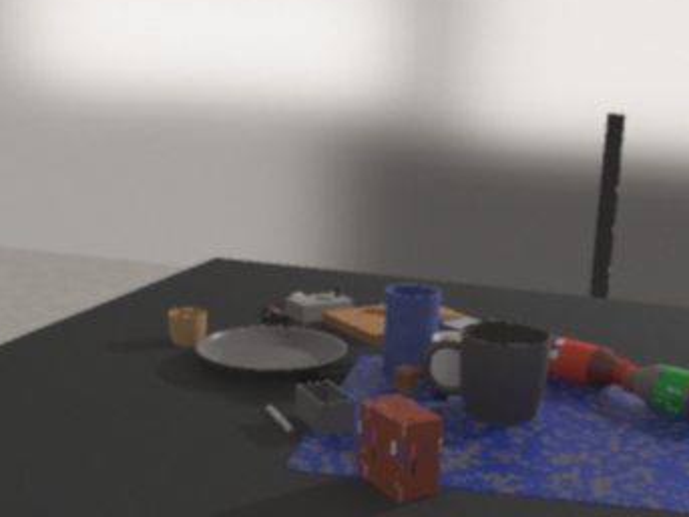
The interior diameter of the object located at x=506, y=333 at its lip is 3.7 inches.
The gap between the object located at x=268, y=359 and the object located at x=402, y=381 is 2.9 inches.
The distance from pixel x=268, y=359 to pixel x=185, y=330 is 4.9 inches.
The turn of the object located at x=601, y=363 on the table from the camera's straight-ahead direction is 50°.
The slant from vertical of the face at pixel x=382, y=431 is 0°.
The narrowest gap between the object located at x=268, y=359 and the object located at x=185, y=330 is 1.2 inches.
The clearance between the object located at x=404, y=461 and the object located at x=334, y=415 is 3.6 inches.
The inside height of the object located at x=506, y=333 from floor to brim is 3.3 inches.
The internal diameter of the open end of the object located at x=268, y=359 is 6.8 inches.
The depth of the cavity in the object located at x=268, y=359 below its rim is 0.7 inches.
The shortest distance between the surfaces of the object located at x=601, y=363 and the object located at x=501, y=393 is 3.3 inches.
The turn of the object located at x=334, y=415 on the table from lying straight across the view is 65°.
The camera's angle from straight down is 79°.
